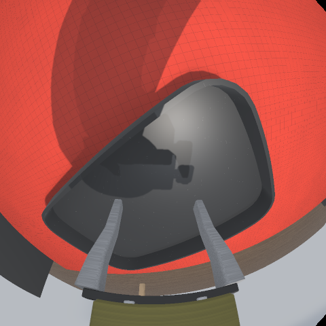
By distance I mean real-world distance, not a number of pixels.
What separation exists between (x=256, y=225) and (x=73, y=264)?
1.513 ft

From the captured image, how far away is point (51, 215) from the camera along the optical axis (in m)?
0.159

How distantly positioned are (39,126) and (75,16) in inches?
4.68

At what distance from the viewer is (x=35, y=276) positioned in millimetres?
251

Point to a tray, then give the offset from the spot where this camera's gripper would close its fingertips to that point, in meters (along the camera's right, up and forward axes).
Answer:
(171, 177), offset (0.012, 0.021, 0.029)

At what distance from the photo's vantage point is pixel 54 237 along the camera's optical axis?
213 mm

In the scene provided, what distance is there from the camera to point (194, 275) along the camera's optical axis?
1996 mm

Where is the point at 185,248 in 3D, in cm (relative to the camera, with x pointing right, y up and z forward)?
(3.7, -13.4, 20.0)

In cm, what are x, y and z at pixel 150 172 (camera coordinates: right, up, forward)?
(-1.2, -0.9, 14.3)

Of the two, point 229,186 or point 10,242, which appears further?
point 10,242

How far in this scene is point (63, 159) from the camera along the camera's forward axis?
13.2 cm

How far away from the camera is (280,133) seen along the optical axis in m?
0.134

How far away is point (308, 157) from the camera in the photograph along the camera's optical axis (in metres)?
0.155

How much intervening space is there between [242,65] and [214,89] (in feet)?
0.136

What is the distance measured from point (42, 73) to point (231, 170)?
0.221m

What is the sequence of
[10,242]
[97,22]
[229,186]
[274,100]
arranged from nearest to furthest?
[97,22] → [274,100] → [229,186] → [10,242]

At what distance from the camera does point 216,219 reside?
18.9 cm
